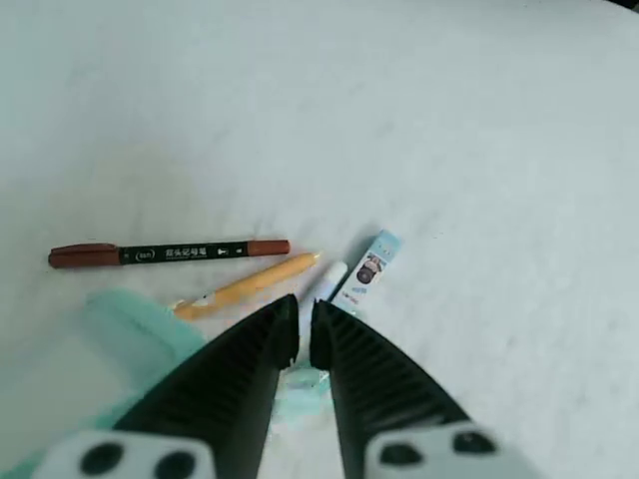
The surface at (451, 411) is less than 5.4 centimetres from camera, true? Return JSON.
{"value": false}
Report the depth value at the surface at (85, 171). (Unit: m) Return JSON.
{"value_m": 0.288}
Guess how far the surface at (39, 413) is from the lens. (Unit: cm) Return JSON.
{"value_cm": 25.7}
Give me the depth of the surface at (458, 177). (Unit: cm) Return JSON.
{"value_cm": 30.0}
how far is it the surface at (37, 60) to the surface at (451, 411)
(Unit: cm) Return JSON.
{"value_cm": 34.3}
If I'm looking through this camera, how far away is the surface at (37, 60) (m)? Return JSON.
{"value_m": 0.302}
